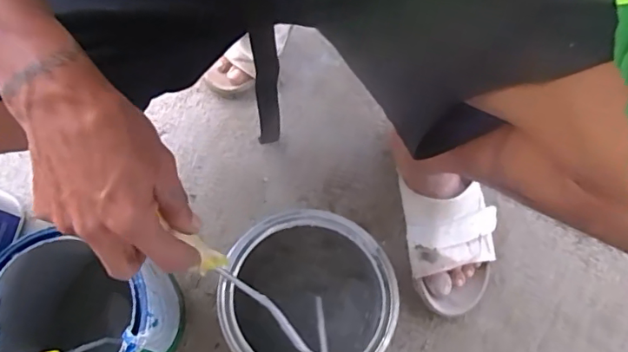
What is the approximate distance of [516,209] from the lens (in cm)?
72.1

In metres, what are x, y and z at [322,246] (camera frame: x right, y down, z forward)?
(0.010, 0.087, 0.635)

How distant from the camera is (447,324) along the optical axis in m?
0.68

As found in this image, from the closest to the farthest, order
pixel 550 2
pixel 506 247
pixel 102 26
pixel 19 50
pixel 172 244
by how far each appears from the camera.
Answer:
pixel 19 50 → pixel 172 244 → pixel 550 2 → pixel 102 26 → pixel 506 247

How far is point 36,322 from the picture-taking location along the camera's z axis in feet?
1.90

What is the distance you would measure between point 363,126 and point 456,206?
0.18 m

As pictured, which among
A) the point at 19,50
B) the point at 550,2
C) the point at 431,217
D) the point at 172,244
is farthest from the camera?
the point at 431,217

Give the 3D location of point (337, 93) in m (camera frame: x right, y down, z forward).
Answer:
(0.032, -0.118, 0.754)

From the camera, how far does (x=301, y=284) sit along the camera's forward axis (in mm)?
624

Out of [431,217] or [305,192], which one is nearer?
[431,217]

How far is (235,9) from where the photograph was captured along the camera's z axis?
47.4 centimetres

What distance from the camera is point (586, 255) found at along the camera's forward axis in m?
0.71

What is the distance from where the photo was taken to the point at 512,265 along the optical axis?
70.4 cm

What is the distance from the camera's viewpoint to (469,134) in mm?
495

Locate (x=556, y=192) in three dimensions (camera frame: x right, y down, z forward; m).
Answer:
(0.168, 0.012, 0.377)

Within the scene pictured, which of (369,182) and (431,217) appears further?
(369,182)

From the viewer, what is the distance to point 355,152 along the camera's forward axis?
73.4 centimetres

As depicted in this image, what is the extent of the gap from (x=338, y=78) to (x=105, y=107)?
51.4 cm

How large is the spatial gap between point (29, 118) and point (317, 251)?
1.359 ft

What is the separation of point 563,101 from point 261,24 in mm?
262

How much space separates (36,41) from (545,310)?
0.67 metres

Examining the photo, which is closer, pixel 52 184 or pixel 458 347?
pixel 52 184

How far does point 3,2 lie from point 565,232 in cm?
69.2
